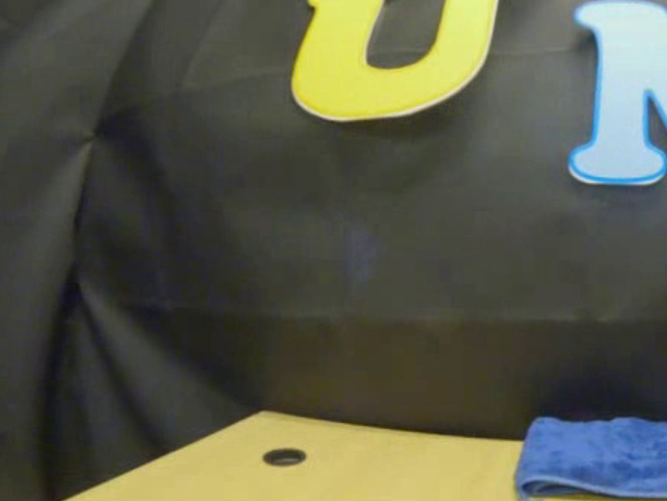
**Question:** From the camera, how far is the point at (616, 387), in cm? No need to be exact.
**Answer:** 50 cm

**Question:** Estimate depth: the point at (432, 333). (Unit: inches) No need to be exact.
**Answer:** 24 in

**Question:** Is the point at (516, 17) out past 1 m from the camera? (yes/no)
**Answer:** no

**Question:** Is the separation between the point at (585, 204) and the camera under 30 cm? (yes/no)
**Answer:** no

